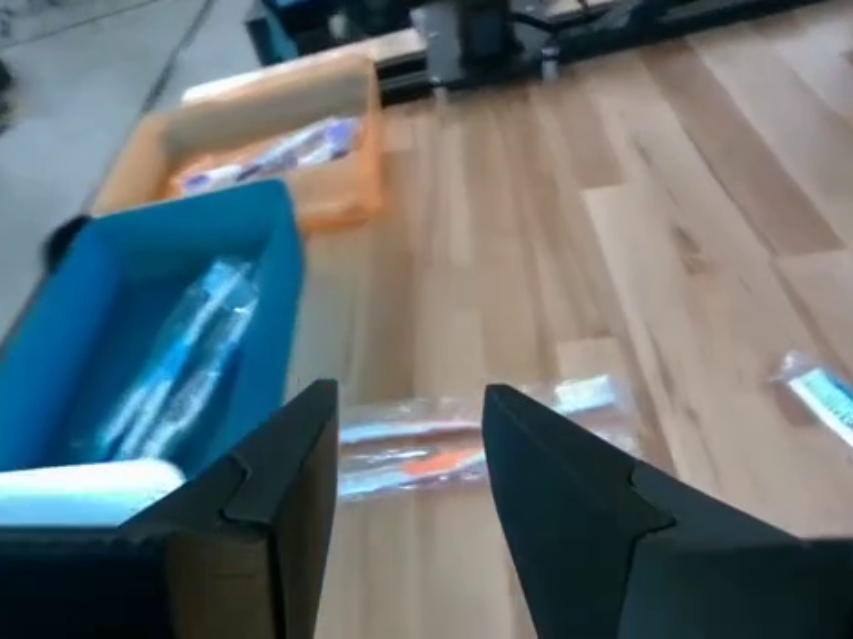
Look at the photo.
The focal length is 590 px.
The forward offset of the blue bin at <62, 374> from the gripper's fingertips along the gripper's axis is 0.298 metres.
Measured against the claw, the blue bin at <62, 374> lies left.
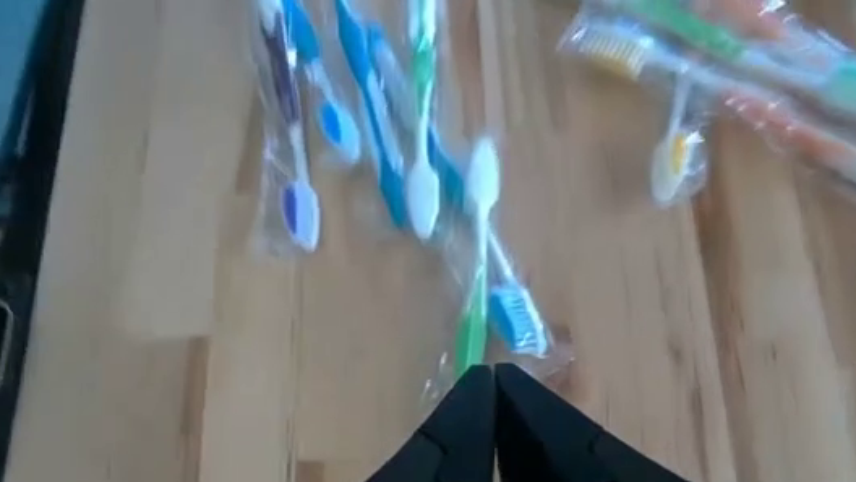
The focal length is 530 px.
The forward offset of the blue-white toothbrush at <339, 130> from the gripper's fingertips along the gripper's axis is 0.160 metres.
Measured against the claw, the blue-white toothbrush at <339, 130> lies left.
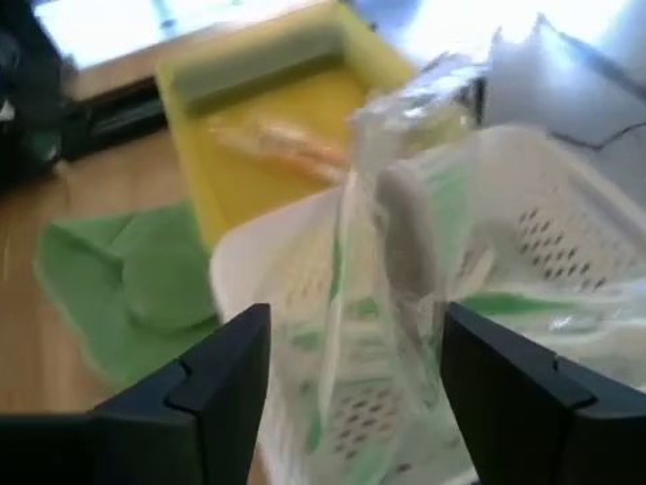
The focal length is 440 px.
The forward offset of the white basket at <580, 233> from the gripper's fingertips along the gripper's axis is 0.119 metres.
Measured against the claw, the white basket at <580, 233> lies right.
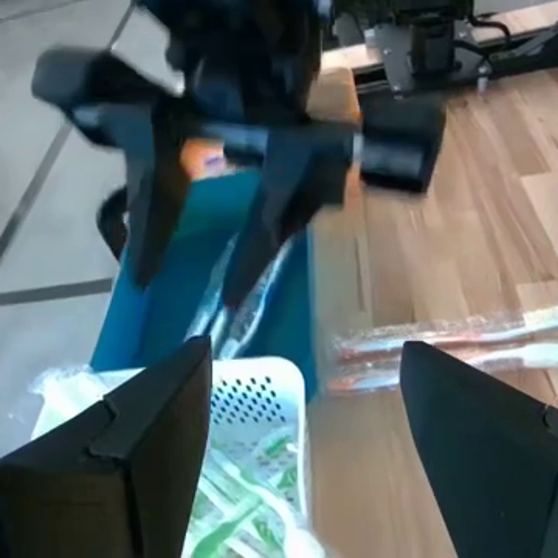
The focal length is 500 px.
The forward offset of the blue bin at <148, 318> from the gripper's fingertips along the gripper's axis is 0.373 metres.
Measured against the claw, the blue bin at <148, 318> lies left.
